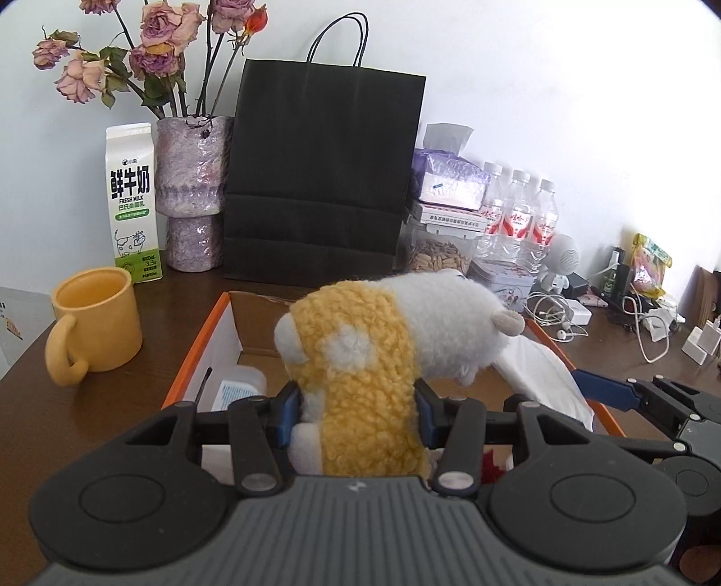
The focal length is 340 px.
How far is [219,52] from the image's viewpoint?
410 mm

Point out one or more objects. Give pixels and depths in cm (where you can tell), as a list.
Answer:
- clear plastic container [241, 388]
- yellow mug [93, 322]: 23.8 cm

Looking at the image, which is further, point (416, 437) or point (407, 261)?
point (407, 261)

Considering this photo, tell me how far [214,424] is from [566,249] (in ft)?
2.177

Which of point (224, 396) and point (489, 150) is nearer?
point (224, 396)

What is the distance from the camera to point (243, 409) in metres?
0.092

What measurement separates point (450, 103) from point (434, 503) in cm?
59.1

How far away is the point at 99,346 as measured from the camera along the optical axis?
0.251 m

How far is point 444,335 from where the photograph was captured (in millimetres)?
138

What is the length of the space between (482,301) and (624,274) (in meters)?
0.715

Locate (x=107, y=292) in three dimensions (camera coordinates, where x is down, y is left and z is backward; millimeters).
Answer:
(-10, 278, -299)

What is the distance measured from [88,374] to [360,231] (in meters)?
0.390

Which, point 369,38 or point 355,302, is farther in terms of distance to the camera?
point 369,38

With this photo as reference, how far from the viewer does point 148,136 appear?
360 millimetres

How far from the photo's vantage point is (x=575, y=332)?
493mm

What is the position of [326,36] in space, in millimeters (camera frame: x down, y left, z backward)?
(-424, 50, -415)

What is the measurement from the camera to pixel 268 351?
0.337m

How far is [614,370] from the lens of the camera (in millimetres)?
400
